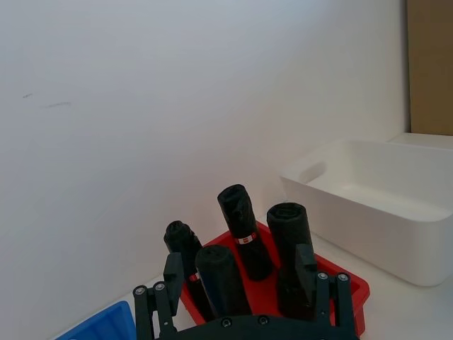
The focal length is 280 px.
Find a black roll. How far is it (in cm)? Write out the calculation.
Position in the image: (235, 202)
Opposite edges: (233, 237), (257, 228)
Apparent size = √((257 - 233)² + (237 - 228)²) = 26 px
Physical size ≈ 3.8 cm
Distance = focal length · physical size / apparent size = 280 · 3.8 / 26 = 40.9 cm
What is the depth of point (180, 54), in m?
0.49
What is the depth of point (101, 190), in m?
0.46
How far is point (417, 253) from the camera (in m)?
0.33
